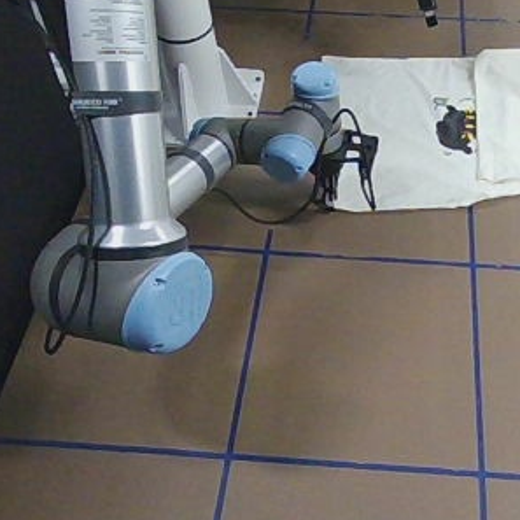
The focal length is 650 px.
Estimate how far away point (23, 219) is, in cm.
120.4
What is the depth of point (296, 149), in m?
0.977
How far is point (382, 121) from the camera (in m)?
1.461
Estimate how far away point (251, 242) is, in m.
1.265
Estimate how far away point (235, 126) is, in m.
1.027
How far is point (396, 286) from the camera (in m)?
1.211
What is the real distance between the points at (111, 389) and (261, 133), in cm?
49.7
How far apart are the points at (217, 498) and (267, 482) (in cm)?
7.7
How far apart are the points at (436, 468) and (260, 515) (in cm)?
28.0
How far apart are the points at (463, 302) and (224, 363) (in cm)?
44.2
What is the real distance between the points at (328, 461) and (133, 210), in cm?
52.9
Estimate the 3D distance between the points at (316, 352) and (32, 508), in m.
0.496
